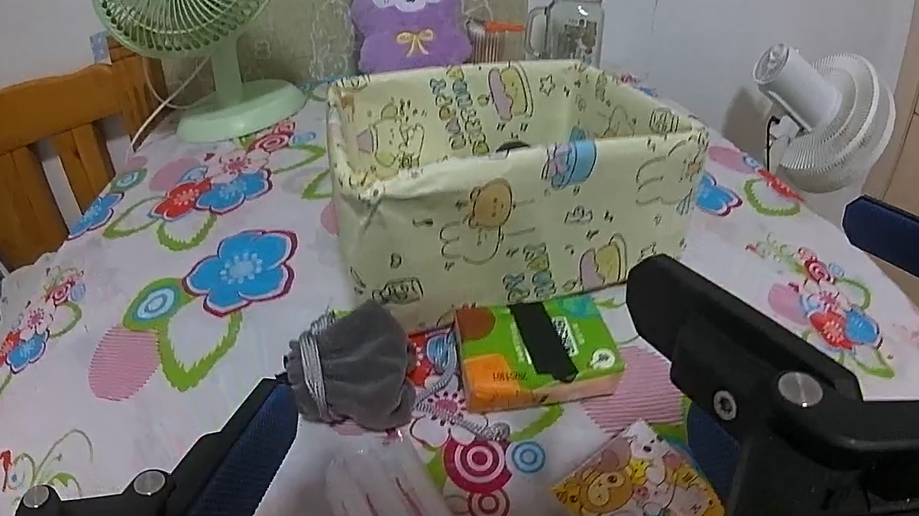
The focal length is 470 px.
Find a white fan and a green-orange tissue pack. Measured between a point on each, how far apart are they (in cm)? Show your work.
White fan: at (830, 120), depth ~ 64.3 cm
Green-orange tissue pack: at (535, 353), depth ~ 21.1 cm
Gap across the image ~ 63.9 cm
Depth gap = 64.3 - 21.1 = 43.2 cm
Distance = sqrt(gap across the image**2 + depth gap**2) = sqrt(63.9**2 + 43.2**2) = 77.1 cm
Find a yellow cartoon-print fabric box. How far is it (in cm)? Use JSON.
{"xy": [516, 203], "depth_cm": 20.9}
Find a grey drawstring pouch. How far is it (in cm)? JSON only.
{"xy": [354, 365], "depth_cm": 18.9}
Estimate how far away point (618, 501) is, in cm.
15.0
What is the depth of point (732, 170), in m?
0.425
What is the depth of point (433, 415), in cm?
20.9
